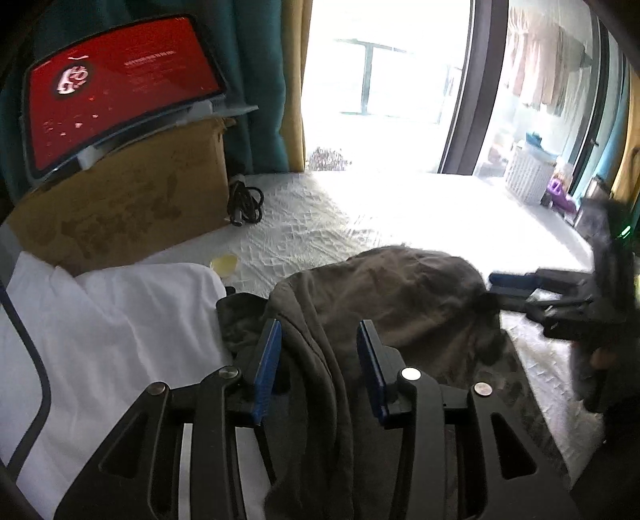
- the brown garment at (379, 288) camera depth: 18.4 centimeters
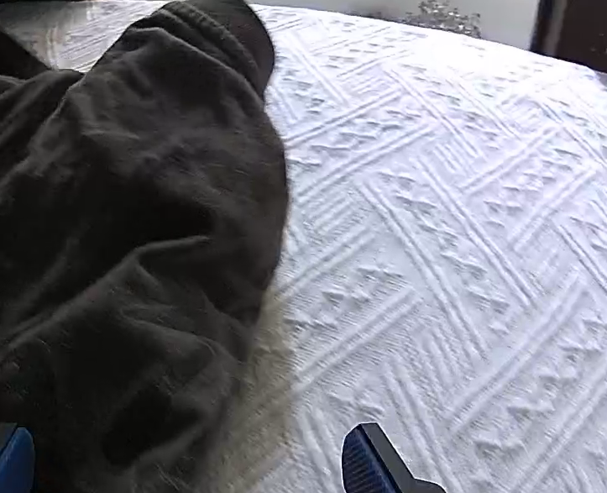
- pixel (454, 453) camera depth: 14.4 centimeters
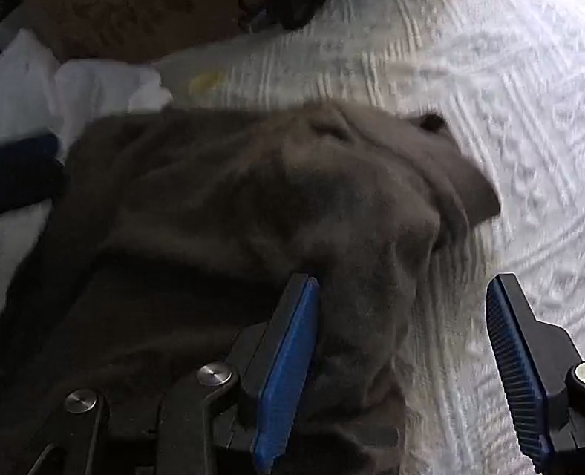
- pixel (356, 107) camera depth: 18.8 centimeters
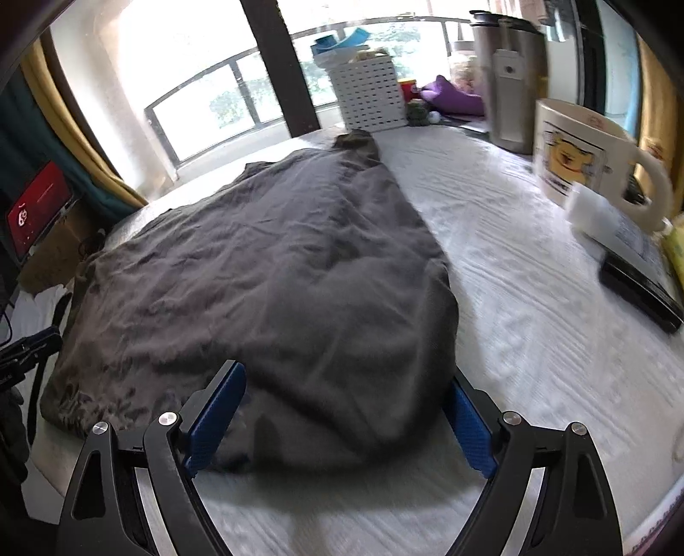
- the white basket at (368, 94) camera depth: 28.4 centimeters
